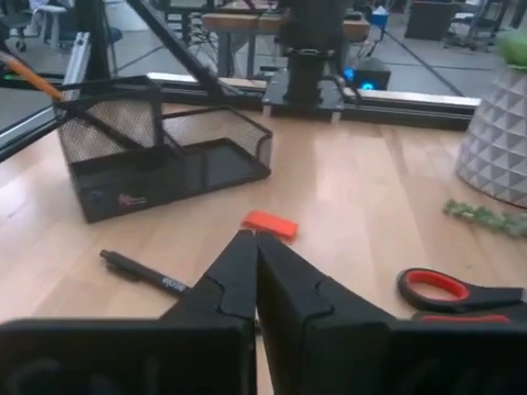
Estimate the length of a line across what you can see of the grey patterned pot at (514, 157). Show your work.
Real span ≈ 13.1 cm
Opposite edges: (513, 70), (513, 203)
Span in the image = 203 - 70 = 133 px
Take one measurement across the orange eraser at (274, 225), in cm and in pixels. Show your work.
Real span ≈ 4.8 cm
Opposite edges: (246, 217), (297, 232)
Span in the image = sqrt((297 - 246)^2 + (232 - 217)^2) = 53 px
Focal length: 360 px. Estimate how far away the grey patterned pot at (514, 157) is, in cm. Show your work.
Depth = focal length * real span / span in the image = 360 * 13.1 / 133 = 35.5 cm
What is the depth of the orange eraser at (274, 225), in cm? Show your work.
Depth = focal length * real span / span in the image = 360 * 4.8 / 53 = 32.6 cm
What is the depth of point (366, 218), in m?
0.34
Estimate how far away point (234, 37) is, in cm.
187.9
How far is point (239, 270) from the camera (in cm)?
7.9
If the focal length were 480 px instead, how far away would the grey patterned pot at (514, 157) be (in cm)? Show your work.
Depth = focal length * real span / span in the image = 480 * 13.1 / 133 = 47.3 cm
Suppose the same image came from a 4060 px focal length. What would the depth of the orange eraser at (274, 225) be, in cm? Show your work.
Depth = focal length * real span / span in the image = 4060 * 4.8 / 53 = 367.7 cm
